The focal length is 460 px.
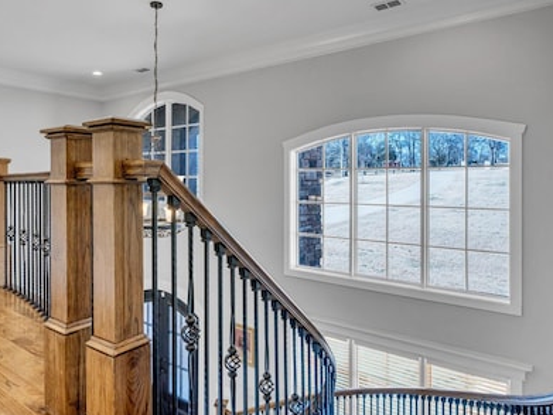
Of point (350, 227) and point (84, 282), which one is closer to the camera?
point (84, 282)

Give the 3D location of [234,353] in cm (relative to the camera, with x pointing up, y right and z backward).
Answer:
(-56, -17, -177)

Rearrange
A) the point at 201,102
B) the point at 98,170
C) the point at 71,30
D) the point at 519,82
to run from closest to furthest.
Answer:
the point at 98,170 < the point at 519,82 < the point at 71,30 < the point at 201,102

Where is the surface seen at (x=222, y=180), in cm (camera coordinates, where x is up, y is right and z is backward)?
(37, -75, -636)

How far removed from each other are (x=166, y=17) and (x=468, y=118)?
10.4ft

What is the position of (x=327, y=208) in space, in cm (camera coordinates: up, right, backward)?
(-2, 59, -552)

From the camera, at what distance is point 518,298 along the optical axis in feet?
13.7

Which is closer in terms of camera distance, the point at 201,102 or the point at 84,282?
the point at 84,282

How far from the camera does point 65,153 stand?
5.79 ft

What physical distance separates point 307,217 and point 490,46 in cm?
257

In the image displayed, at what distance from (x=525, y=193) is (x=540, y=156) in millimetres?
331

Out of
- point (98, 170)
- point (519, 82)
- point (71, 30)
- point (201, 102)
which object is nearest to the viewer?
point (98, 170)

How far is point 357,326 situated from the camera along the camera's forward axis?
16.7 feet

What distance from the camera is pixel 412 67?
15.7ft

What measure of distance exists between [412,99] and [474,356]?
2535mm

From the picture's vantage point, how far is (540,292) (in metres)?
4.07

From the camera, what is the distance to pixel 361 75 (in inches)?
203

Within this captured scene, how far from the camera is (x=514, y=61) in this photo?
422cm

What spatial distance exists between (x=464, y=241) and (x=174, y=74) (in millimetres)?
4620

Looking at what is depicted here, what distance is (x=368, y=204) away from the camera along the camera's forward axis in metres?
5.21

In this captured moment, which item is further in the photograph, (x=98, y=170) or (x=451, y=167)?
(x=451, y=167)

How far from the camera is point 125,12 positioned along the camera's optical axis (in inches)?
185

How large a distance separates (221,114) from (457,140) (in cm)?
311
